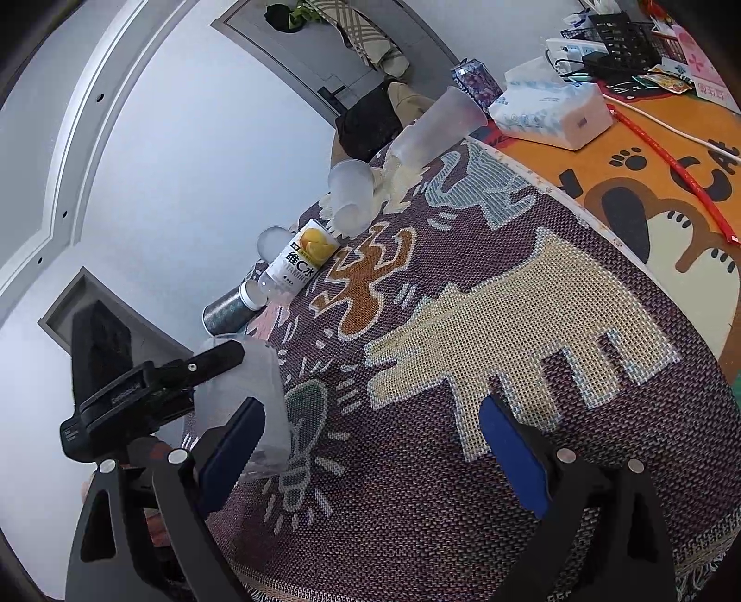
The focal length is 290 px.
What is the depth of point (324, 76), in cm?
119.9
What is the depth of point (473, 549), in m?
0.094
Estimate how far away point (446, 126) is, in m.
0.356
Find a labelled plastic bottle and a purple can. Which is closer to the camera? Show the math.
Labelled plastic bottle: at (312, 245), depth ≈ 39.2 cm
Purple can: at (477, 88), depth ≈ 32.4 cm
Comparison: 32.4 < 39.2
Closer to the camera: purple can
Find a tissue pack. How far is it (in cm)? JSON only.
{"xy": [541, 107], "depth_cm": 18.9}
